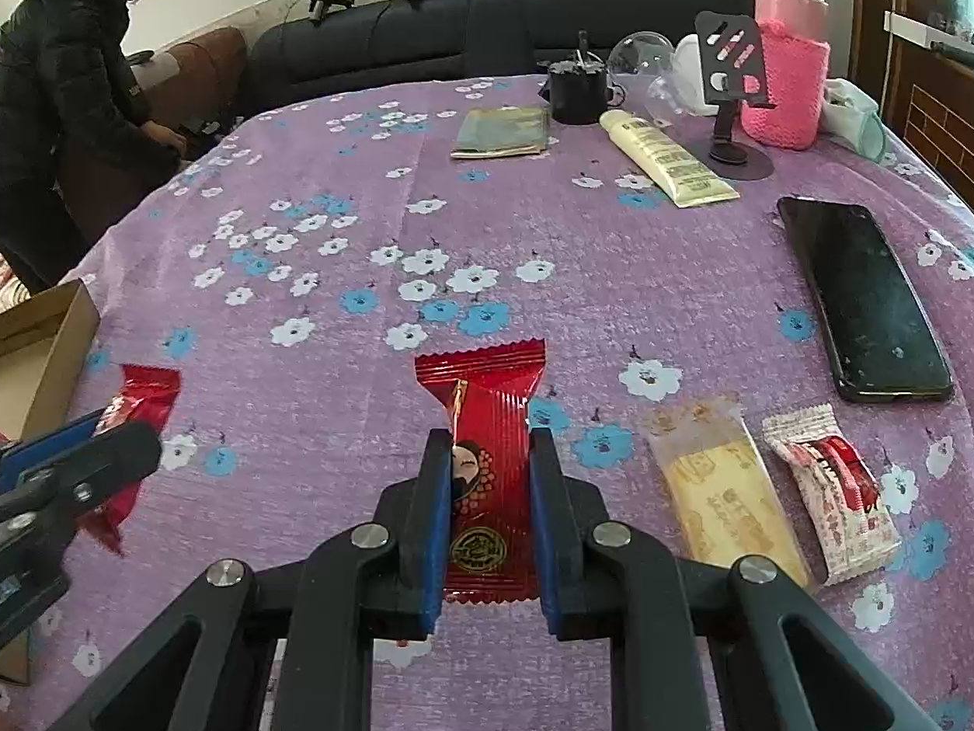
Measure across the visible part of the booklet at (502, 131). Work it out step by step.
Actual size ≈ 8.4 cm
Opposite edges: (457, 135), (548, 129)
Size in pixels = √((548 - 457)² + (135 - 129)²) = 91 px
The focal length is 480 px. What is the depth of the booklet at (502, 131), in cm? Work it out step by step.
Depth = focal length × actual size / size in pixels = 480 × 8.4 / 91 = 44.3 cm
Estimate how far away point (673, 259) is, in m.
0.26
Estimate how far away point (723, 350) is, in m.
0.20
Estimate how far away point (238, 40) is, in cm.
144.9
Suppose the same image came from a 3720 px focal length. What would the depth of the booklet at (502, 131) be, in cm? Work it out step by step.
Depth = focal length × actual size / size in pixels = 3720 × 8.4 / 91 = 343.4 cm
